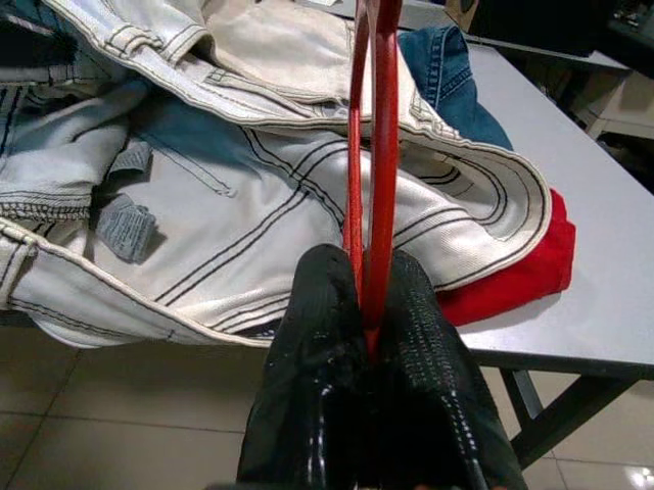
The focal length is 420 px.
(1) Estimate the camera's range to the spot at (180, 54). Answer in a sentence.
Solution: The camera is separated from the spot at (180, 54) by 9.2 inches.
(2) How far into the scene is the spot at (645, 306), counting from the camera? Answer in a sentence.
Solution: In camera coordinates, the spot at (645, 306) has a depth of 10.3 inches.
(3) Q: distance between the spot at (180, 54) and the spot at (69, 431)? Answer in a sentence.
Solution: The direct distance between the spot at (180, 54) and the spot at (69, 431) works out to 34.4 inches.
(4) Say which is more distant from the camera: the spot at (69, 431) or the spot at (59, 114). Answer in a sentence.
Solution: Looking at the spot at (69, 431) and the spot at (59, 114), the one further back is the spot at (69, 431).
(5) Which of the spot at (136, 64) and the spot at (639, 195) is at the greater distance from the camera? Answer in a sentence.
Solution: As for the spot at (136, 64) and the spot at (639, 195), the farther away is the spot at (639, 195).
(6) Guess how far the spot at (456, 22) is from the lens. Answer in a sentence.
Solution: The distance from the camera to the spot at (456, 22) comes out to 34.3 inches.
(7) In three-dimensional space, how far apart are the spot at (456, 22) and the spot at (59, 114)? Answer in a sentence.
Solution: distance from the spot at (456, 22) to the spot at (59, 114) is roughly 34.1 inches
